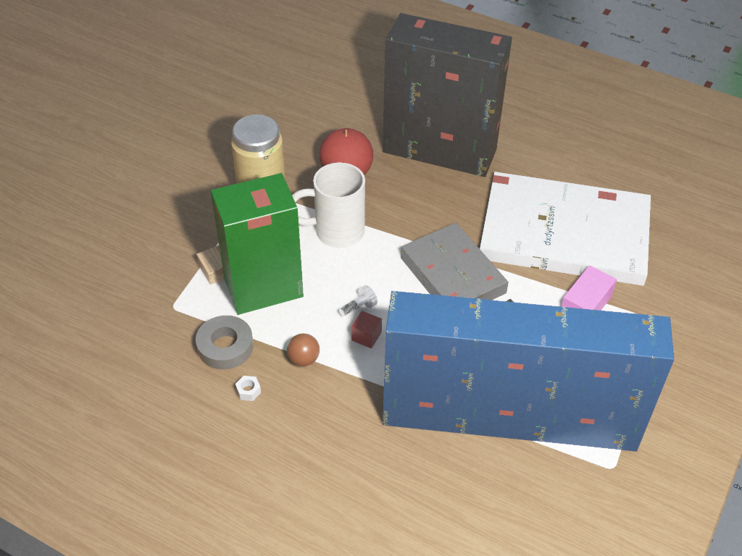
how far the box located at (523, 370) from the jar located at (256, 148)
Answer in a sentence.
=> My estimate is 0.48m.
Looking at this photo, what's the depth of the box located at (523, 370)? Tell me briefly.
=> Looks like 1.05m.
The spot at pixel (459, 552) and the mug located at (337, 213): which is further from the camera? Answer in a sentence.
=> It's the mug located at (337, 213).
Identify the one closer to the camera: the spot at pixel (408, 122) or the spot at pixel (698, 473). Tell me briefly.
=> The spot at pixel (698, 473), I think.
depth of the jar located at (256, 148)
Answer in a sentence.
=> It's 1.30m away.
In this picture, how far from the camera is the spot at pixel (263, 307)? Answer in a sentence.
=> That's 1.28m.
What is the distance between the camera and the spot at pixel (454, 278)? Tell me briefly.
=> Close to 1.28m.
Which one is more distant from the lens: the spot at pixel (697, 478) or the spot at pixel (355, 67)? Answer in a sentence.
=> The spot at pixel (355, 67) is deeper.
